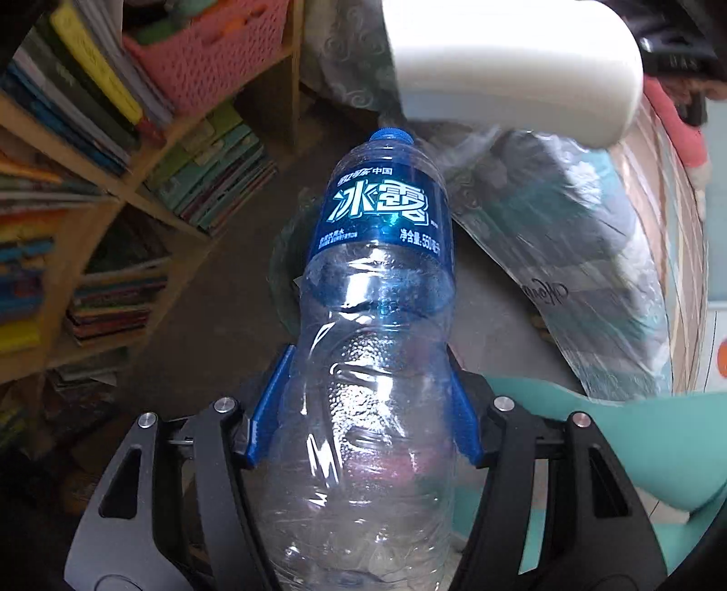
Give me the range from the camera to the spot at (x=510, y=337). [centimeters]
70.9 cm
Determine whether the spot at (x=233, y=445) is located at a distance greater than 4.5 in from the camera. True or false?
False
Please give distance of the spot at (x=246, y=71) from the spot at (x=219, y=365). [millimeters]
601 mm
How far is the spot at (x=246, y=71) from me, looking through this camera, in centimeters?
25.5 cm
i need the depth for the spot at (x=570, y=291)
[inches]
17.3 in
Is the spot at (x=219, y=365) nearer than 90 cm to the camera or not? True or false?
True
